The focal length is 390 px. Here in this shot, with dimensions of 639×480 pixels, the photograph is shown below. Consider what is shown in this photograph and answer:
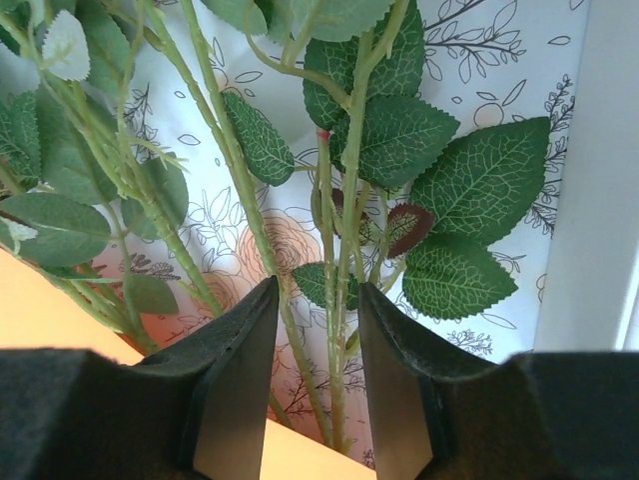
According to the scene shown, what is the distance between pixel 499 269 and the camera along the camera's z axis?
0.403 ft

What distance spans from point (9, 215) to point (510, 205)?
179mm

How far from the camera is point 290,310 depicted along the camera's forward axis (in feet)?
0.576

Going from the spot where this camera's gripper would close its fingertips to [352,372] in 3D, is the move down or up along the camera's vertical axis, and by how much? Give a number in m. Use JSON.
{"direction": "down", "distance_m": 0.042}

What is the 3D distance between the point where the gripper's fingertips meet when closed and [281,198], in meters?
0.039

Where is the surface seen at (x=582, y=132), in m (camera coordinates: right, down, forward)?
(0.078, -0.032, 0.116)

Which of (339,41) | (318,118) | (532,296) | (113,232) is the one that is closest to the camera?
(339,41)

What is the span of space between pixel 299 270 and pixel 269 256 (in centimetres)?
1.4

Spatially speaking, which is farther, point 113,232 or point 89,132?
point 113,232

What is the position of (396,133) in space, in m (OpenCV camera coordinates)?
(0.023, -0.032, 0.121)

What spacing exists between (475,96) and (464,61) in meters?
0.012

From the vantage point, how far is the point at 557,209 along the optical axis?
132 millimetres

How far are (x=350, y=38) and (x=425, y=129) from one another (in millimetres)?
36

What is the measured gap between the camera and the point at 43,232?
0.479 ft

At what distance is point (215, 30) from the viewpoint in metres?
0.142

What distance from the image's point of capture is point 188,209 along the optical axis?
0.567 ft

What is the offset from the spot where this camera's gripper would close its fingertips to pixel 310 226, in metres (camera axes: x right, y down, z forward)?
(-0.003, -0.024, 0.011)

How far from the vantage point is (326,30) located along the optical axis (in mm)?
99

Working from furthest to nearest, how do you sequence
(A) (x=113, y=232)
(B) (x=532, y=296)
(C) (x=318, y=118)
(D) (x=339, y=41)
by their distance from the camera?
1. (A) (x=113, y=232)
2. (B) (x=532, y=296)
3. (C) (x=318, y=118)
4. (D) (x=339, y=41)

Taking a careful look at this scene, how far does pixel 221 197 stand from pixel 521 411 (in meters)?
0.148

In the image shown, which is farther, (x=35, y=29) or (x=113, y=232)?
(x=113, y=232)

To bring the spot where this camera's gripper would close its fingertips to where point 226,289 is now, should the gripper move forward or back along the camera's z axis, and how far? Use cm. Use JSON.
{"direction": "forward", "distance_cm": 3.4}

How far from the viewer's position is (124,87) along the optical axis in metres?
0.145

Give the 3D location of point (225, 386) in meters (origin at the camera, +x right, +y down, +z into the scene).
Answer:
(-0.017, 0.026, 0.069)

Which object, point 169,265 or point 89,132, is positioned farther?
point 169,265

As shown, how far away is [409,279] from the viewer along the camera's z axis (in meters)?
0.143

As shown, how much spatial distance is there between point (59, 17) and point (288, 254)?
0.110 metres
